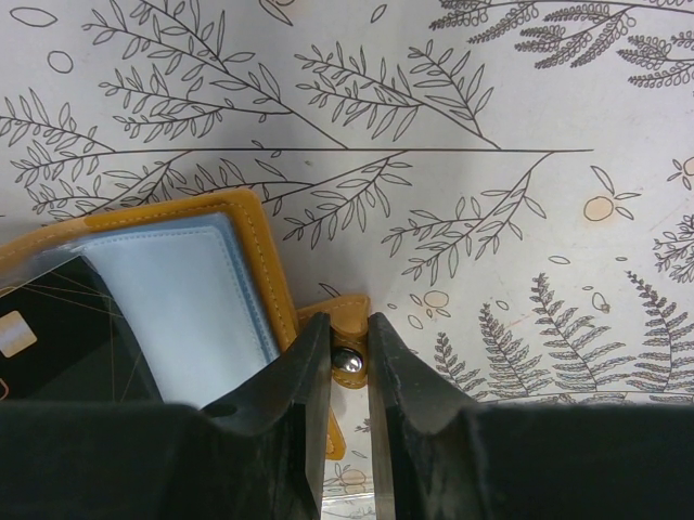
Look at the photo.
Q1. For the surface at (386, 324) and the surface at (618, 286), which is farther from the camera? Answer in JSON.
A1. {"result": "surface at (618, 286)"}

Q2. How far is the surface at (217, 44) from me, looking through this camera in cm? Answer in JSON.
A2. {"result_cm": 12.2}

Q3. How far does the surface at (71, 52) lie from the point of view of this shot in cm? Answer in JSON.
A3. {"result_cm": 12.4}

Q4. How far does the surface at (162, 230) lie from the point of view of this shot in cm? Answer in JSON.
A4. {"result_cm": 14.5}

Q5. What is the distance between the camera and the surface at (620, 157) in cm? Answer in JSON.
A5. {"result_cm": 13.2}

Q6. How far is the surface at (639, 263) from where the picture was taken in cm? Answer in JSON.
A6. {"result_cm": 14.7}

